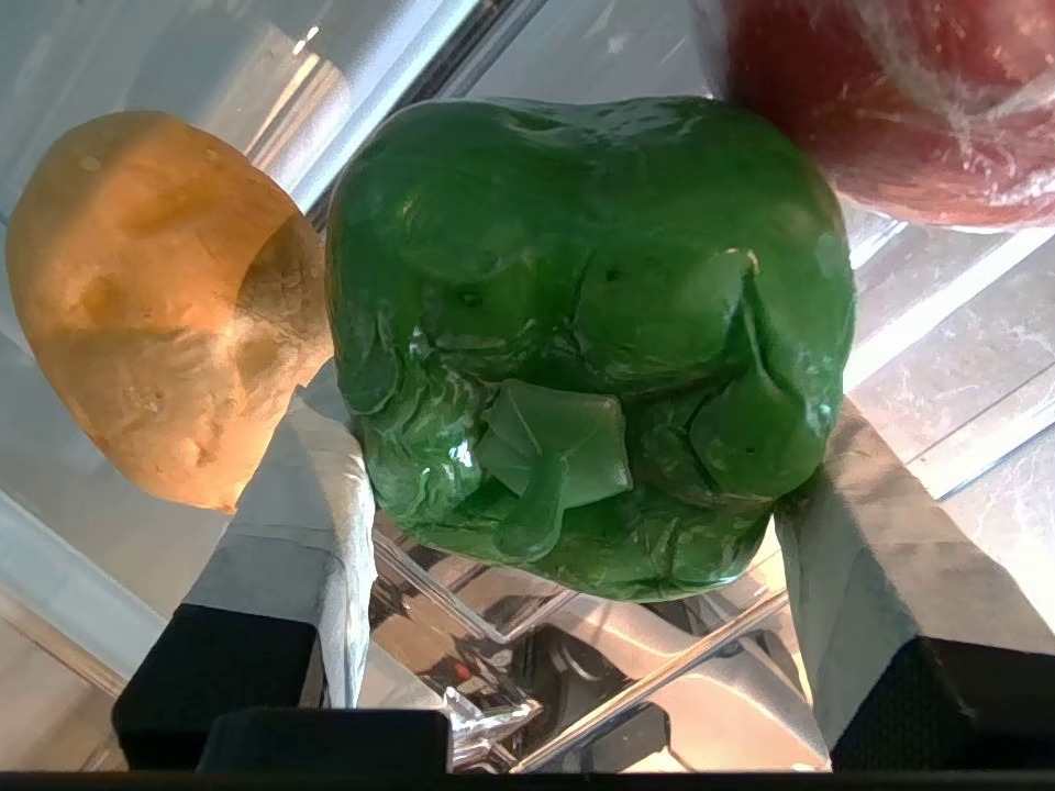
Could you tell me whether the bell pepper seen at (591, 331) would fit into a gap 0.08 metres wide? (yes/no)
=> yes
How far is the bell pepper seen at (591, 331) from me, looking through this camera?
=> 8.2 centimetres or so.
